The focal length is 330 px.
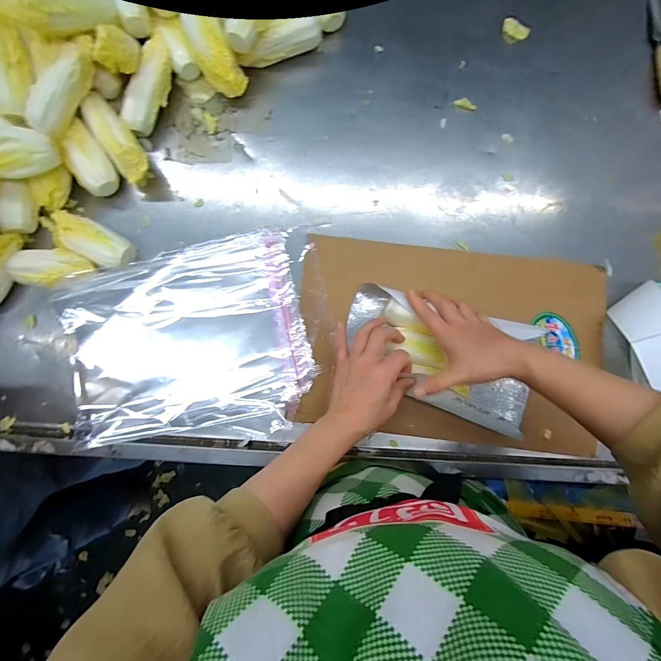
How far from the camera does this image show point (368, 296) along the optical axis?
18.74 inches

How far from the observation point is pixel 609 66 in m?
0.499

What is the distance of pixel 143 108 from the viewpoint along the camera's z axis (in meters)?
0.466

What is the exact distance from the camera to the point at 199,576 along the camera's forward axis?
249 millimetres

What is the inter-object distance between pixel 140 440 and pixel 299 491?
0.260m

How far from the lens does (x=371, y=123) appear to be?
0.504 metres

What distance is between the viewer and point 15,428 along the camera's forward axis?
18.44 inches

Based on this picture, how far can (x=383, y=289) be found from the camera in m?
0.440

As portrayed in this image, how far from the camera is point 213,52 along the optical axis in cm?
45.5

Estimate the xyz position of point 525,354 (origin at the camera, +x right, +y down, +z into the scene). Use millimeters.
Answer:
(186, 23, 320)

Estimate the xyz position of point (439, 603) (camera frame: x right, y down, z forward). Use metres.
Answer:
(0.053, 0.134, 0.165)

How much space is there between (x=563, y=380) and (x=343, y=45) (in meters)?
0.558

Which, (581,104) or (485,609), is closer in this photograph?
(485,609)

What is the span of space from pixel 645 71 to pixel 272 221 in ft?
1.975

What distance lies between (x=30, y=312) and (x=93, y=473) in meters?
0.550

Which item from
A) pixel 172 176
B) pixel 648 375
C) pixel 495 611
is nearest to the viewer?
pixel 495 611

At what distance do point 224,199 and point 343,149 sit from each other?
0.192 meters

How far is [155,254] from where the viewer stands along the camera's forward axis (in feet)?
1.587

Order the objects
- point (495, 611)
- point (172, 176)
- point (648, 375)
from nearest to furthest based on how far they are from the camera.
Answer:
point (495, 611)
point (648, 375)
point (172, 176)

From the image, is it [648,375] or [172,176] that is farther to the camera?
[172,176]

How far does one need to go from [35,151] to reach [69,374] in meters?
0.290

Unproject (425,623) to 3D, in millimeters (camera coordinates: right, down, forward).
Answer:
(45, 139, 159)

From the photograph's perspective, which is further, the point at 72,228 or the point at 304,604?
the point at 72,228
